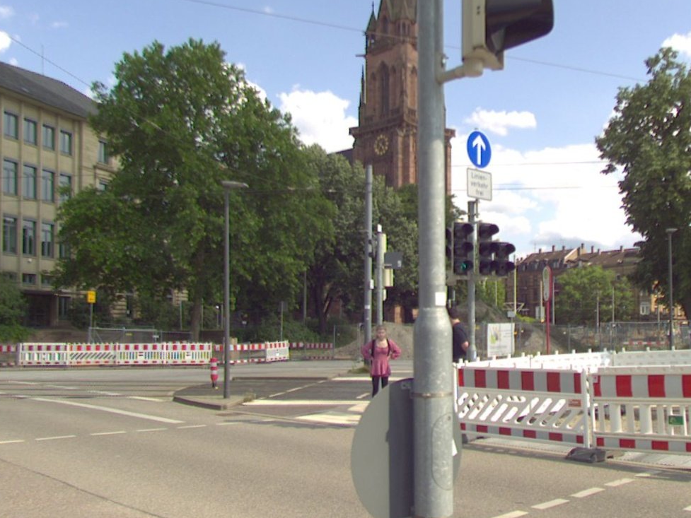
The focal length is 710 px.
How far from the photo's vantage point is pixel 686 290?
1719 inches

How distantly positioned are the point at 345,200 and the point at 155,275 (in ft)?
54.4

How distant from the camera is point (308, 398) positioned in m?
18.1

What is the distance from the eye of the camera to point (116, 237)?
1826 inches

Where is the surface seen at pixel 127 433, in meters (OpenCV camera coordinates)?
(-3.48, 2.76, 11.66)

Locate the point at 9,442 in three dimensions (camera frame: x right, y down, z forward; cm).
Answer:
(-475, 257, 1046)

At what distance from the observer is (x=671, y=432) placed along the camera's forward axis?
10881 millimetres

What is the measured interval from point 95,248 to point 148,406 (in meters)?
30.8

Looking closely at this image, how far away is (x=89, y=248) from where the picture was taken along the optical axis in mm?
45049

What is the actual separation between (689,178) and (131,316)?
160ft

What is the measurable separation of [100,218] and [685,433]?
40634 millimetres

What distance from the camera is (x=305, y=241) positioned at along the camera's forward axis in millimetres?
49225

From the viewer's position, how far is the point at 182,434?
37.4ft

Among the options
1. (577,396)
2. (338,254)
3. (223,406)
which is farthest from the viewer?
(338,254)

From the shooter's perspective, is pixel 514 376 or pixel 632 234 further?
pixel 632 234

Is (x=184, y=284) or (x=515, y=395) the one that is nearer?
(x=515, y=395)

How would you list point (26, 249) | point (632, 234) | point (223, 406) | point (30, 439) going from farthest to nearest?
point (26, 249) → point (632, 234) → point (223, 406) → point (30, 439)

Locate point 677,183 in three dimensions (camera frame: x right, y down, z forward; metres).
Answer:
(20.27, -4.54, 41.56)

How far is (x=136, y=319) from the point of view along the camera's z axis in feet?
234

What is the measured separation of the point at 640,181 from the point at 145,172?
31943 millimetres

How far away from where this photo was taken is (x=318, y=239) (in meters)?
50.4

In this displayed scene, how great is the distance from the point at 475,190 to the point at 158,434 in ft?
20.8

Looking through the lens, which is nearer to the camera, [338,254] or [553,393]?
[553,393]
